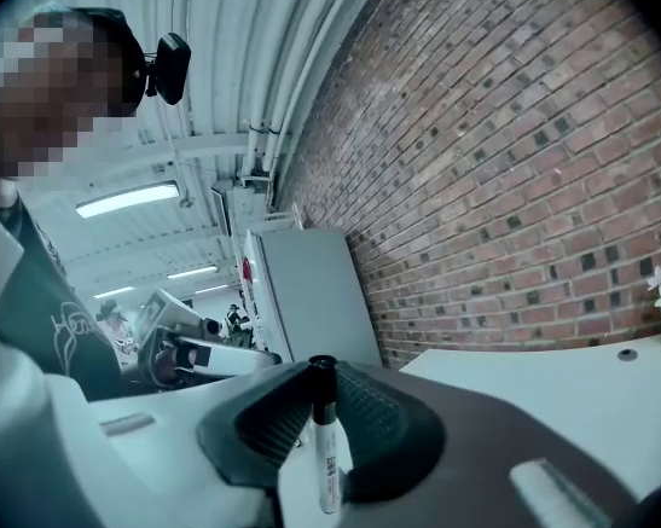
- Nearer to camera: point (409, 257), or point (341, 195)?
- The closer one is point (409, 257).
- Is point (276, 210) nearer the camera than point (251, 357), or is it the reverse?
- Should be point (251, 357).
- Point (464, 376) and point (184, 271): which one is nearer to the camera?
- That's point (464, 376).
